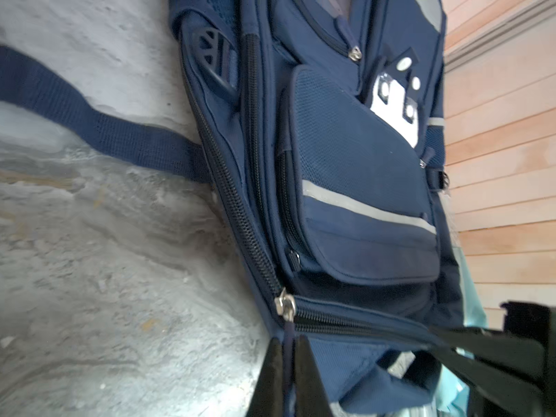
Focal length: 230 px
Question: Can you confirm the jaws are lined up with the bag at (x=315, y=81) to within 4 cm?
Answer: no

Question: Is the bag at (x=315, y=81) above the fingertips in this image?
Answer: yes

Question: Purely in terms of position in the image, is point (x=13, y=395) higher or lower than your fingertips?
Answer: lower

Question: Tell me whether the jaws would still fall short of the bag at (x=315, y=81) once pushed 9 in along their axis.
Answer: no

